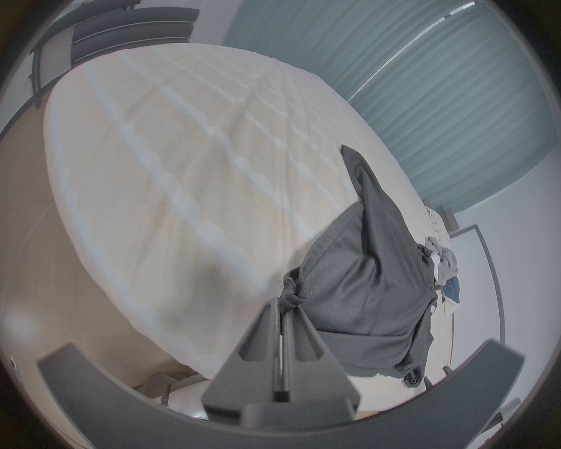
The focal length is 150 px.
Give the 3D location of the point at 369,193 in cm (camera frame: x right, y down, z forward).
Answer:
(16.7, -5.6, 25.2)

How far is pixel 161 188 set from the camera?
95 mm

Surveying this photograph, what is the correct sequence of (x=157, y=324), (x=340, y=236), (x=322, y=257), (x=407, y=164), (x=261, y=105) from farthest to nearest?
(x=407, y=164)
(x=261, y=105)
(x=340, y=236)
(x=322, y=257)
(x=157, y=324)

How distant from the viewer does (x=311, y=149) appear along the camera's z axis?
0.225 metres

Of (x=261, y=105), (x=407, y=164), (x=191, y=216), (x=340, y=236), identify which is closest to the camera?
(x=191, y=216)

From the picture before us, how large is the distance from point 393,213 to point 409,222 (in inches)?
9.21

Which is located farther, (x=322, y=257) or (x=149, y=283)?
(x=322, y=257)

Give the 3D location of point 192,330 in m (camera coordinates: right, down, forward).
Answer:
(-0.056, 0.068, 0.076)

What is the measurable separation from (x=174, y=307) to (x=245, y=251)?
2.52 inches

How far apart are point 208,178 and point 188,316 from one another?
106 mm

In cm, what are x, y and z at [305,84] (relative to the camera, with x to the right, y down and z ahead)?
(10.0, -53.7, 45.1)

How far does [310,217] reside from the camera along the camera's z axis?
0.547ft

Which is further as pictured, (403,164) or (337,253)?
(403,164)

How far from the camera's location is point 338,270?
15.0cm

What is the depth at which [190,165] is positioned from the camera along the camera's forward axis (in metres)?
0.114

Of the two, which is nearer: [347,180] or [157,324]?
[157,324]

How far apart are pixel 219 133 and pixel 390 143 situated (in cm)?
163.1

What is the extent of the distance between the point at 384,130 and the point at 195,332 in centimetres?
171.1

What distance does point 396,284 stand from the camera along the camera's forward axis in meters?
0.207

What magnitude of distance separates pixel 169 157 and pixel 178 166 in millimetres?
13

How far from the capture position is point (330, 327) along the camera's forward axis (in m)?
0.122

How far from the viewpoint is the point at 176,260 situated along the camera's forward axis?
8.7 centimetres

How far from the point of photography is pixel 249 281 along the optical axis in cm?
10.7
